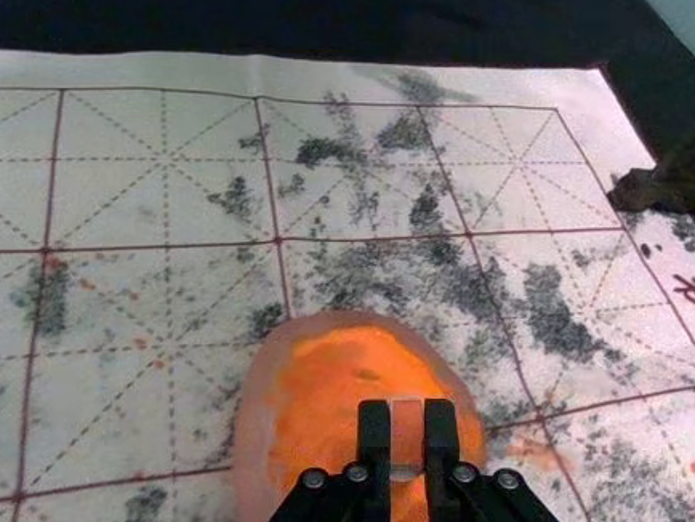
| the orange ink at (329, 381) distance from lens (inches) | 9.7 |
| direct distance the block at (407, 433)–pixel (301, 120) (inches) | 9.1 |
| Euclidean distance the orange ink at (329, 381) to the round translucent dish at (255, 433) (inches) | 1.4 |
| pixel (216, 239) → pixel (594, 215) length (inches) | 8.2 |
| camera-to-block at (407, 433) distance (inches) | 6.1 |
